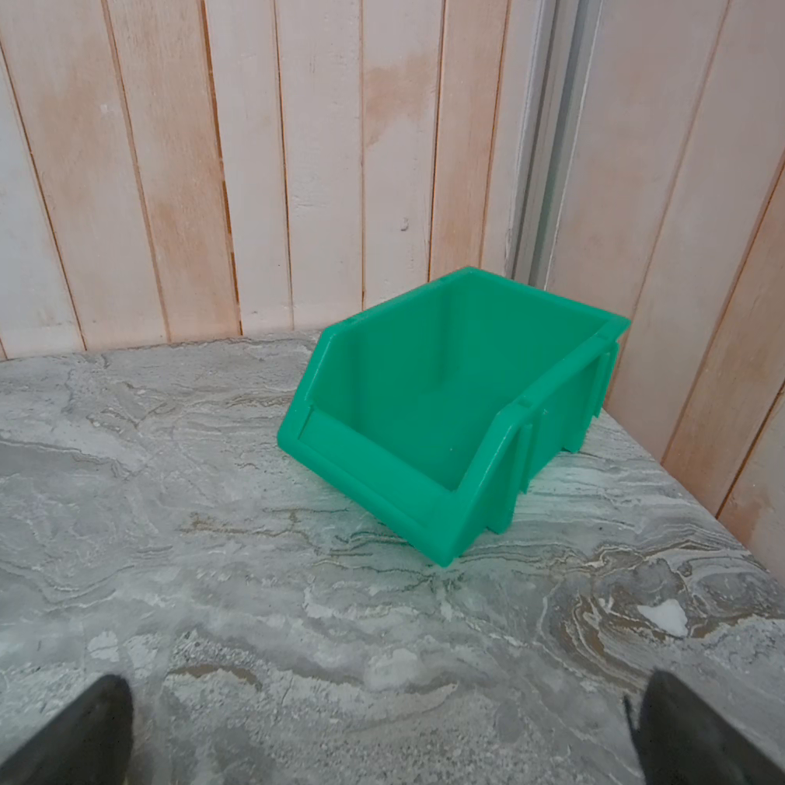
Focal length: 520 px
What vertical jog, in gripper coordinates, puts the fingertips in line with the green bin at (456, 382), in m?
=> down: 0.078
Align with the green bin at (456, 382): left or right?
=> right
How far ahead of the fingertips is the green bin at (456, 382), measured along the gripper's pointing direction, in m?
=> 0.298
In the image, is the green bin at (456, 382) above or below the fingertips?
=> above
